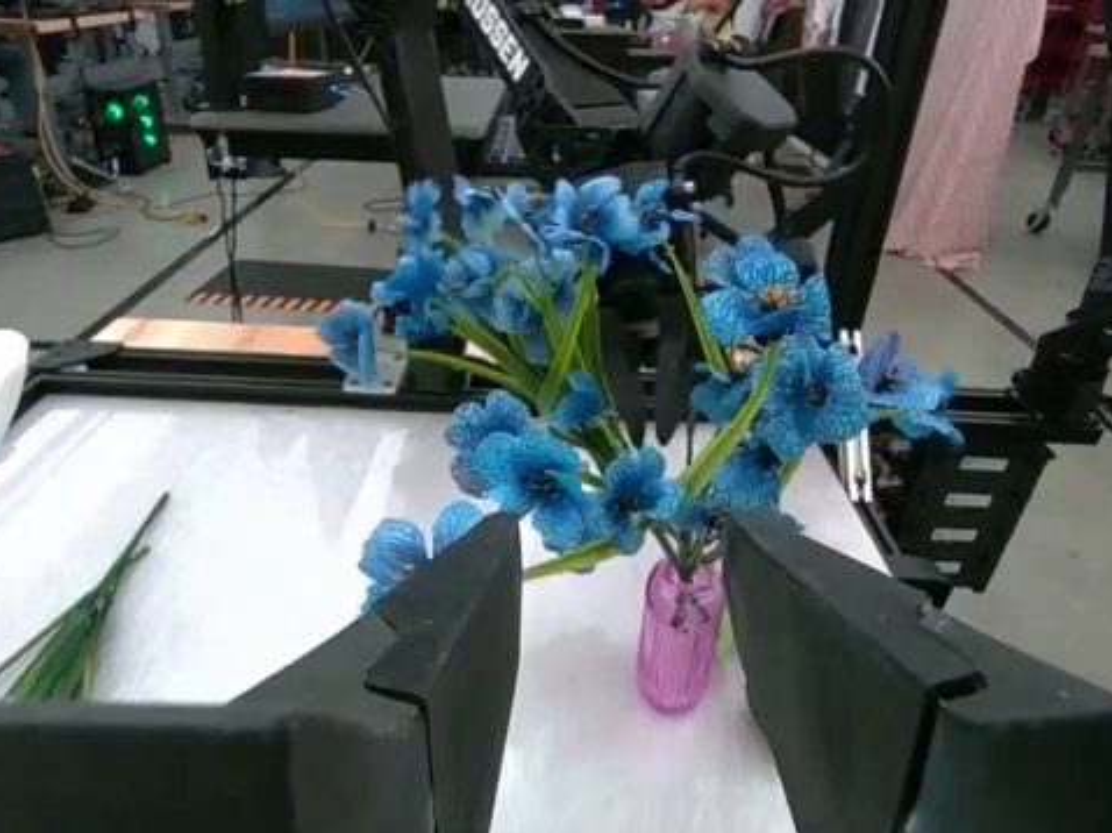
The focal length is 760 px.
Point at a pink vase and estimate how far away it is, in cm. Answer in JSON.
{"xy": [675, 643], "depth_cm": 41.3}
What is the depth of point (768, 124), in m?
0.40
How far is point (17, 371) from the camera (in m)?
0.19
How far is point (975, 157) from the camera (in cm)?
361.0
